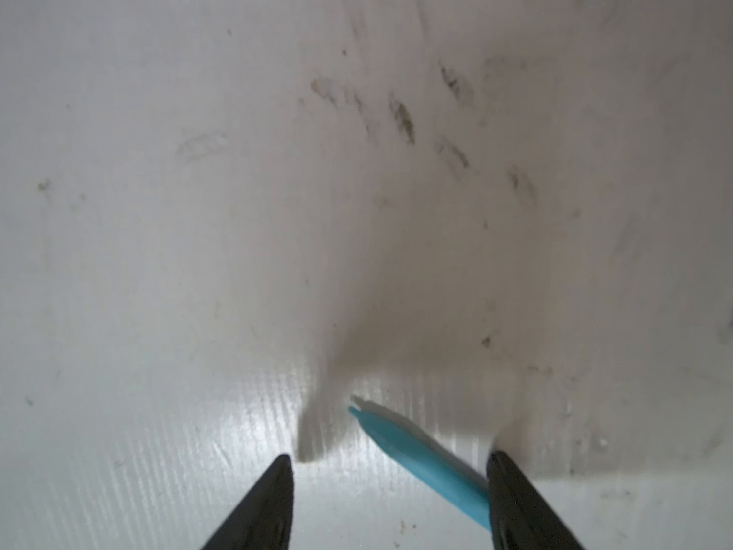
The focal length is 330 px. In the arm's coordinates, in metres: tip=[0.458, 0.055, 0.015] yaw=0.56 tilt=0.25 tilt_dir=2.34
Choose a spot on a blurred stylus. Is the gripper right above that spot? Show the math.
Blurred stylus: pixel (417, 468)
Where the gripper would land: (382, 473)
Error right in the picture ≈ 0.011 m
Error up in the picture ≈ 0.004 m
Picture right, in the arm's axes = (cos(yaw), sin(yaw)) = (cos(0.56), sin(0.56)) = (0.847, 0.531)
Picture up, in the arm's axes = (-sin(yaw), cos(yaw)) = (-0.531, 0.847)
Move = error right × picture right + error up × picture up = 0.011 × (0.847, 0.531) + 0.004 × (-0.531, 0.847) = (0.007, 0.009) m
New position = tip + move = (0.458, 0.055) + (0.007, 0.009) = (0.465, 0.064) m
Length of the move = √(0.007² + 0.009²) = 0.011 m
Lined up (within 0.02 m)? 0.011 < 0.02, so yes
